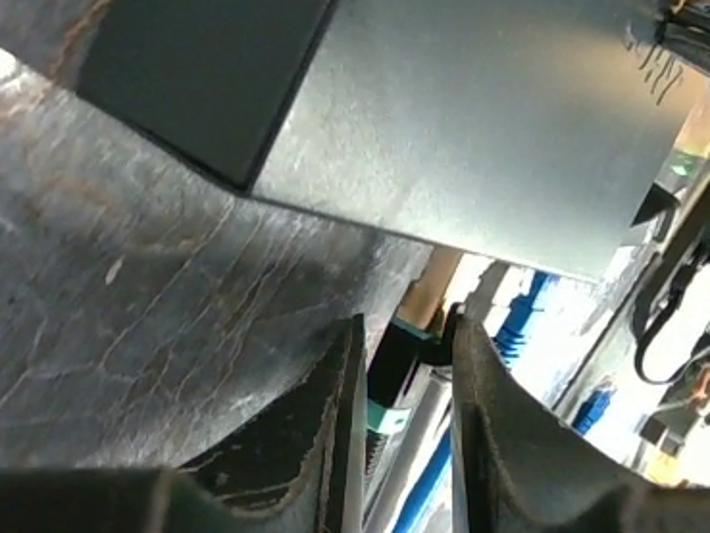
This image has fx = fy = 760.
Q: Need depth of point x=124, y=154 from the camera. Give it in meters.
A: 0.088 metres
Q: how far between point x=345, y=356 and point x=555, y=468
Give it in meters.
A: 0.049 metres
Q: What distance separates point x=124, y=154 from point x=322, y=206, in meters?
A: 0.027 metres
Q: Distance from camera to point x=495, y=49: does it exceed 0.06 metres?
A: yep
Q: Range to point x=345, y=356, in meters?
A: 0.121 metres
